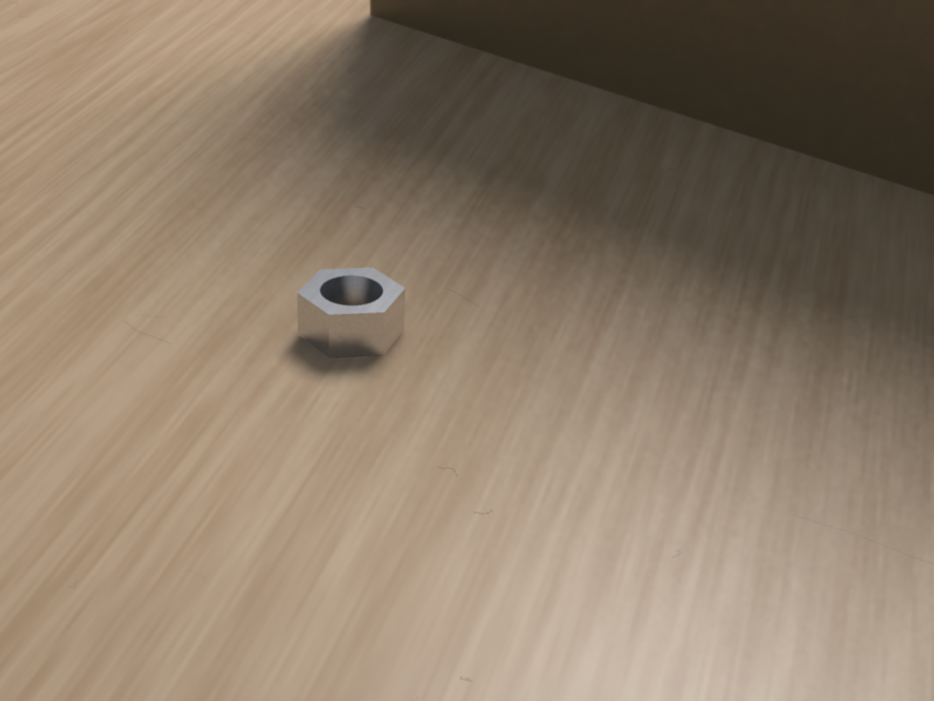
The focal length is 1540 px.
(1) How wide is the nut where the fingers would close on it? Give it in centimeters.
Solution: 2.2 centimetres
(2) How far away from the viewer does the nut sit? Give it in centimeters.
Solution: 30.8 centimetres
